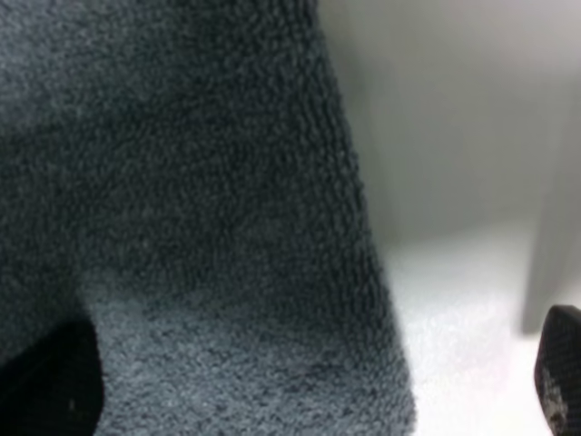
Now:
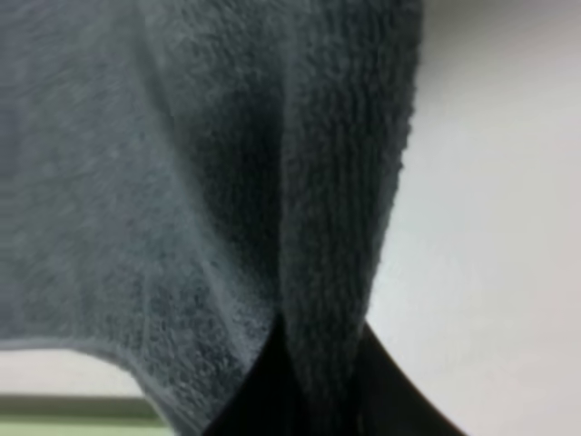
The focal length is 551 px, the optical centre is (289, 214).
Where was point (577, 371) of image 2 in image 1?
out of view
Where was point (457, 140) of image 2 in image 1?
[493, 253]
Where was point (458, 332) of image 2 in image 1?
out of view
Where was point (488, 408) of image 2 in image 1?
out of view
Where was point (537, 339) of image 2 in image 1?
out of view
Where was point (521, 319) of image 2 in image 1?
out of view
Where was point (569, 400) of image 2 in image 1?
out of view
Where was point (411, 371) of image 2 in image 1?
out of view
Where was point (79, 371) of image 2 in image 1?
out of view
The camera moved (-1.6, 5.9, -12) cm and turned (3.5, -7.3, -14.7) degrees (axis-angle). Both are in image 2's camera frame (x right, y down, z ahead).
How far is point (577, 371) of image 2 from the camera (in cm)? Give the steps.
Same point in image 1: out of view, so can't triangulate
Estimated depth: about 25.5 cm
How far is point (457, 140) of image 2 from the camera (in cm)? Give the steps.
Same point in image 1: (493, 253)
Lens distortion: small
Without the rotation = (493, 253) rotated by (-3.5, 7.3, 14.7) degrees = (556, 353)
Disparity in y = 353 - 140 = 213 px
Pixels from centre = 353 - 214 = 139 px
Depth = (focal length * move down - pixels from centre * move ahead) / disparity = (551 * 5.9 - 139 * (-12)) / 213 = (3250.9 - (-1668)) / 213 = 4918.9 / 213 = 23.1 cm
